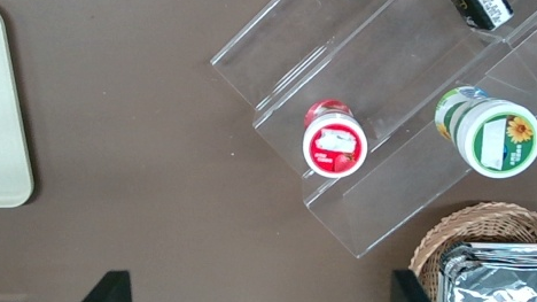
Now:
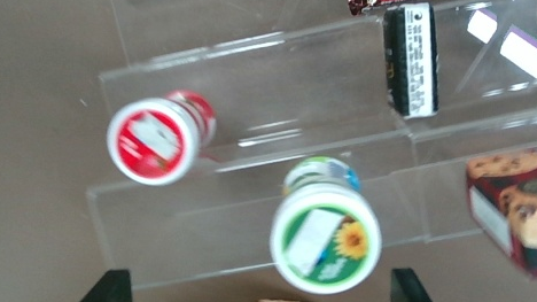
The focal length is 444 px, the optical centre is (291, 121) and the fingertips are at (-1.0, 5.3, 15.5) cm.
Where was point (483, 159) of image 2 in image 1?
out of view
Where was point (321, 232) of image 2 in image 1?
[497, 136]
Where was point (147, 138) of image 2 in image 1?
[332, 145]
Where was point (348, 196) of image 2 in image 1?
[501, 104]
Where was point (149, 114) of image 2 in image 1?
[325, 129]
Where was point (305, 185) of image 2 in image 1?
[465, 114]
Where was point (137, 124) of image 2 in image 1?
[320, 140]
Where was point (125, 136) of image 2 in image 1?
[317, 152]
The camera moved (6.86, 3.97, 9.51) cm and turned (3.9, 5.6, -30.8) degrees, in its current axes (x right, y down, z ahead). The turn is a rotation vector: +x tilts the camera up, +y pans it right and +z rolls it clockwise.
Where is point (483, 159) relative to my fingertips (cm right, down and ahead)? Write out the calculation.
Same point in image 1: out of view, so can't triangulate
Estimated depth ~ 29.1 cm
Right of the camera = (x - centre x) * depth / focal length = (483 - 291) * 29.1 / 444 = 12.6 cm
Down from the camera = (y - centre y) * depth / focal length = (159 - 121) * 29.1 / 444 = 2.5 cm
From the fingertips = (right, down, depth) - fingertips = (12.6, 2.5, 29.1) - (-1.0, 5.3, 15.5) = (13.6, -2.8, 13.6) cm
Between the fingers? no
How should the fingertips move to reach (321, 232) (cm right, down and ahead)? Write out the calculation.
Same point in image 1: (497, 136)
Lens distortion: small
Corrected for the turn = (497, 136) rotated by (-3.9, -5.6, 30.8) degrees = (407, 254)
Parallax in x = 407 - 321 = 86 px
Pixels from centre = 407 - 291 = 116 px
Depth = (focal length * move right - pixels from centre * move ahead) / parallax = (444 * 6.86 - 116 * 9.51) / 86 = (3045.84 - 1103.16) / 86 = 1942.68 / 86 = 22.6 cm
Right of the camera = (x - centre x) * depth / focal length = (321 - 291) * 22.6 / 444 = 1.5 cm
Down from the camera = (y - centre y) * depth / focal length = (232 - 121) * 22.6 / 444 = 5.7 cm
From the fingertips = (right, down, depth) - fingertips = (1.5, 5.7, 22.6) - (-1.0, 5.3, 15.5) = (2.5, 0.4, 7.1) cm
Between the fingers? no
